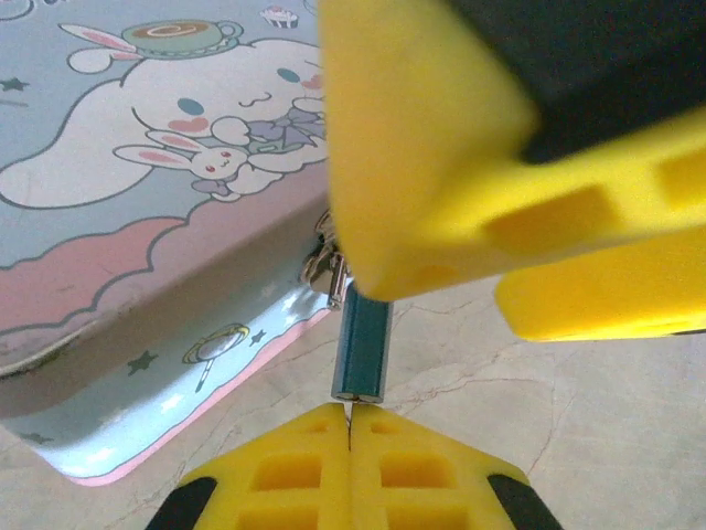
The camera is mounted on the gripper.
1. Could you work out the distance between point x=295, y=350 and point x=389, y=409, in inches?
1.5 inches
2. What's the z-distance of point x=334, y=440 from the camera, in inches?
2.9 inches
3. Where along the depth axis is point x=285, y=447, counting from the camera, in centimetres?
7.3 centimetres
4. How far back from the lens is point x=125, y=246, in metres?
0.082 metres
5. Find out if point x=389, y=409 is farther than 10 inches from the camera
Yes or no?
No
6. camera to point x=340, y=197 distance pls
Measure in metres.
0.050 metres
